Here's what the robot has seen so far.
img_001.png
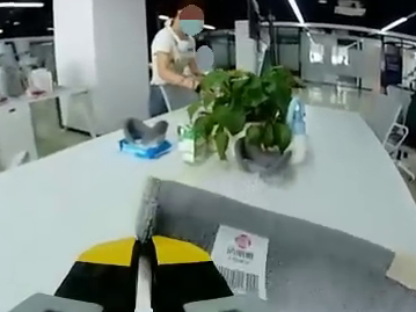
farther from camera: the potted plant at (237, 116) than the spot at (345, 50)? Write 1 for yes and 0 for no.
0
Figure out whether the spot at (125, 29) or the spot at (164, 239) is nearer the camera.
The spot at (164, 239)
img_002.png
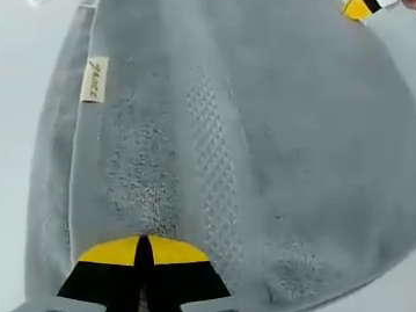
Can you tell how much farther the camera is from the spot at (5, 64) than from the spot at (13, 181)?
Approximately 3.7cm
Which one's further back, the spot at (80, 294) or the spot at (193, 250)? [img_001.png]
The spot at (193, 250)
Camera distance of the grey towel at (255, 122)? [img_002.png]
Approximately 15.9cm
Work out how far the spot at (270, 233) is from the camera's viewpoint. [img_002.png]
Approximately 13.0cm
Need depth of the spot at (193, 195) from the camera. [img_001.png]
Approximately 12.9cm
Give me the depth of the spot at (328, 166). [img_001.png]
Approximately 74.7cm
